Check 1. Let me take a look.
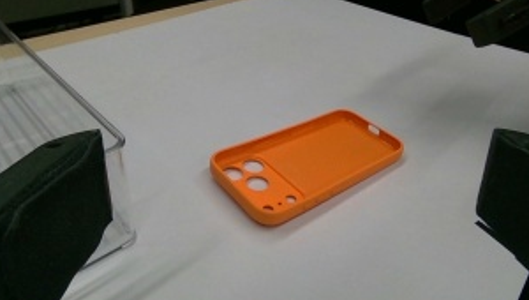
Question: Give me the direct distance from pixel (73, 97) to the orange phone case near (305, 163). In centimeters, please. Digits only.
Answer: 17.3

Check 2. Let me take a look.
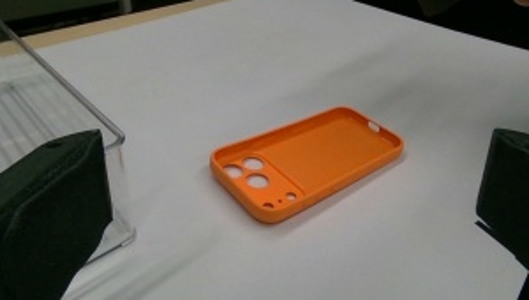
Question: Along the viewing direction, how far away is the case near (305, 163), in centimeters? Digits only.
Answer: 30.6

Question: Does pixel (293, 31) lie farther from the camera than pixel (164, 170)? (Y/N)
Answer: Y.

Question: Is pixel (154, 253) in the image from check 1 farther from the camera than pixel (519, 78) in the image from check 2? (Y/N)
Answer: N.

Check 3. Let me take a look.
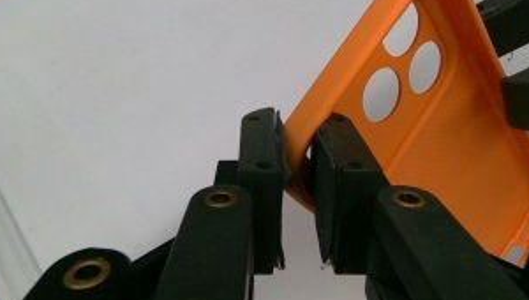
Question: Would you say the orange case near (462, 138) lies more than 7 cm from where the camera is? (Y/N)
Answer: Y.

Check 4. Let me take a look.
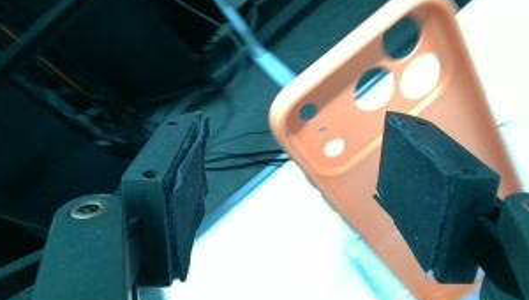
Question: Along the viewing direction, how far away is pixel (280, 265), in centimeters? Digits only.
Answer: 27.7

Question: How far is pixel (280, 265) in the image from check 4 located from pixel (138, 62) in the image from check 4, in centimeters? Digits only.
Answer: 143.6

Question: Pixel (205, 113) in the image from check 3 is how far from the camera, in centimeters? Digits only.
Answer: 27.7

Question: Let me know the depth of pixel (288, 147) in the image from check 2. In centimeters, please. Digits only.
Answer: 31.9

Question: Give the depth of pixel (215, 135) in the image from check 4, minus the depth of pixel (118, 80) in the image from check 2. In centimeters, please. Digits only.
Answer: 110.0

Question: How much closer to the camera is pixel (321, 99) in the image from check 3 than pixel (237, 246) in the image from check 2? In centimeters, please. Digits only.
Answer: 13.7

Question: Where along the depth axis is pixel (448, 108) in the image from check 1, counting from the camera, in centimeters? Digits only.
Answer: 40.3

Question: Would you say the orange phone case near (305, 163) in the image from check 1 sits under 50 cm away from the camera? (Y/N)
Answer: Y.

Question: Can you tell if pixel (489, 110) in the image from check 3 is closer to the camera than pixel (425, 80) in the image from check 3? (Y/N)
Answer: Y.

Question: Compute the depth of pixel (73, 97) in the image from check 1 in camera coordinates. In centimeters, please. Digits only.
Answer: 22.9

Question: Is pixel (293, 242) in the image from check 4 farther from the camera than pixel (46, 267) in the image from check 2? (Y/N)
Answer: Y.

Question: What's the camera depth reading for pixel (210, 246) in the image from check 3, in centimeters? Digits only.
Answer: 6.2

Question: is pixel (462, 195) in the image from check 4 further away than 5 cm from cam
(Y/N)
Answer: Y.

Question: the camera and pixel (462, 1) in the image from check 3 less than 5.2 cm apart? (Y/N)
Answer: N.

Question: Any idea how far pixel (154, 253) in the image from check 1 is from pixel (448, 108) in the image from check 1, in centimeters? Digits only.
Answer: 33.1

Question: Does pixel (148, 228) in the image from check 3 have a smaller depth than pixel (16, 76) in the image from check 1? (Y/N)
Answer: Y.

